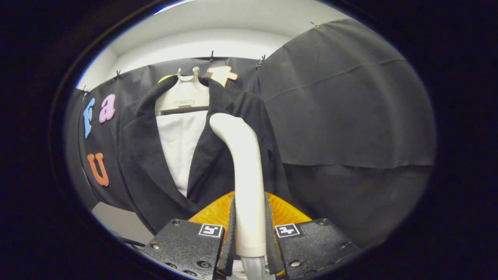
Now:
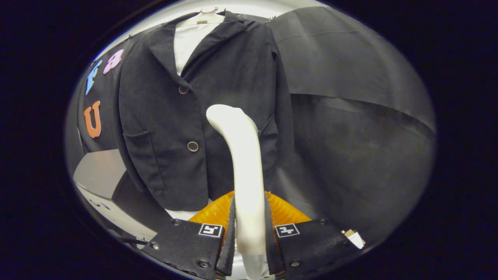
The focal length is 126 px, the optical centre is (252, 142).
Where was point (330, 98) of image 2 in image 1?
[329, 166]
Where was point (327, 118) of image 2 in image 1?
[327, 184]
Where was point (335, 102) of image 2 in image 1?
[335, 168]
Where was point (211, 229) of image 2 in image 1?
on the gripper
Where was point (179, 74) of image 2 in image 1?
[181, 193]
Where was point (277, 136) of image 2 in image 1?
hidden
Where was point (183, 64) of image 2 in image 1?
[180, 181]
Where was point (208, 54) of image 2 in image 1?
[202, 171]
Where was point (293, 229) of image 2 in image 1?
on the gripper
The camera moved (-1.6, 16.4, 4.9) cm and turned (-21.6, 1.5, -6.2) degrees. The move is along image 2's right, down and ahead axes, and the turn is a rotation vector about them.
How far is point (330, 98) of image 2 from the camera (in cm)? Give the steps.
Match in image 1: (329, 166)
Lens distortion: too large to triangulate
Depth by eye ≈ 36.8 cm
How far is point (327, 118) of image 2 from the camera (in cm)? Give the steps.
Match in image 1: (327, 184)
Lens distortion: too large to triangulate
Depth by eye ≈ 41.2 cm
